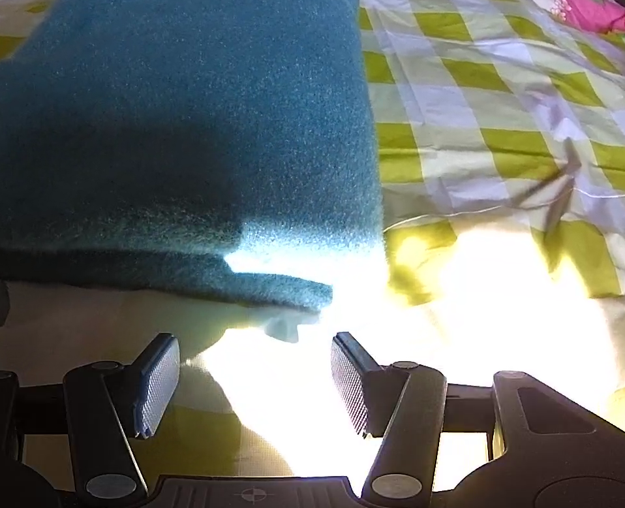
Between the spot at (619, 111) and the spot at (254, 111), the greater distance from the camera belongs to the spot at (619, 111).
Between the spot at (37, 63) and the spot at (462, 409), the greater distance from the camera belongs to the spot at (37, 63).
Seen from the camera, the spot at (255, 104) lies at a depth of 22 cm.
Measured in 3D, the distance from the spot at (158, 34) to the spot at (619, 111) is 41 cm.
